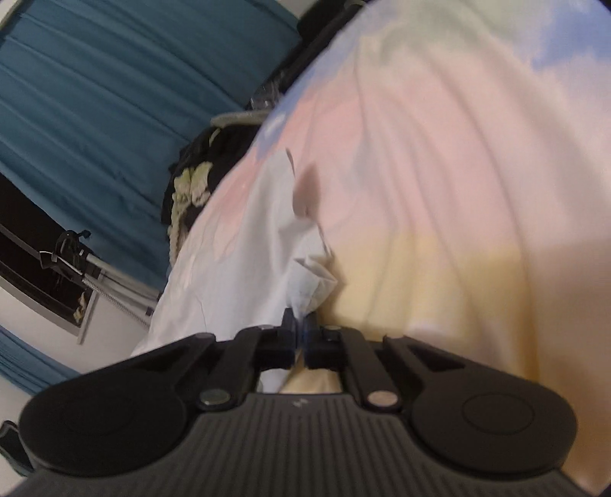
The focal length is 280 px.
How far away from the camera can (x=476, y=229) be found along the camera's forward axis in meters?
0.115

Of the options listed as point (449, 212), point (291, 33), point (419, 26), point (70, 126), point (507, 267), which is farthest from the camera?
point (291, 33)

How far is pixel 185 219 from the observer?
115.2 centimetres

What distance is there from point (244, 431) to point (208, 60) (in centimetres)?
159.7

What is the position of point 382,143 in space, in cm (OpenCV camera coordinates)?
(5.9, -7.5, 19.1)

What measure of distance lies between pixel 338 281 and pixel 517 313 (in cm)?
10.1

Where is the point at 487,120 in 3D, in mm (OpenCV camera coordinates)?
(107, -72, 125)

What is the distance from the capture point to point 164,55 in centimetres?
107.6

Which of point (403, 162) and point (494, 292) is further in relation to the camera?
point (403, 162)

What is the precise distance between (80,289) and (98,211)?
24.89 inches

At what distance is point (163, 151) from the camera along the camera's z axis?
1.286 metres

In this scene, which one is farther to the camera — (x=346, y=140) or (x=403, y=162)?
(x=346, y=140)

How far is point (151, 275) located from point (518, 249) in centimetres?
142.9

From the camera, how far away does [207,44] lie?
3.812 ft

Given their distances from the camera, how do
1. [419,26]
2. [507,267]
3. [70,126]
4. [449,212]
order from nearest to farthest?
[507,267] < [449,212] < [419,26] < [70,126]

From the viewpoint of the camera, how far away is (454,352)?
0.331 ft

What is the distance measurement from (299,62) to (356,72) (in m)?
0.599

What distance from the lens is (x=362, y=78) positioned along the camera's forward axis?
255 millimetres

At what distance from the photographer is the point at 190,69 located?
1.157 m

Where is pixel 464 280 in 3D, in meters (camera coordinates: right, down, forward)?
(0.073, 0.015, 0.112)

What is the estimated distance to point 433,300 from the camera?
0.394 ft

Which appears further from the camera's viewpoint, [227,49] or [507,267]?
[227,49]

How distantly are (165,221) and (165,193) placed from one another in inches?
5.77
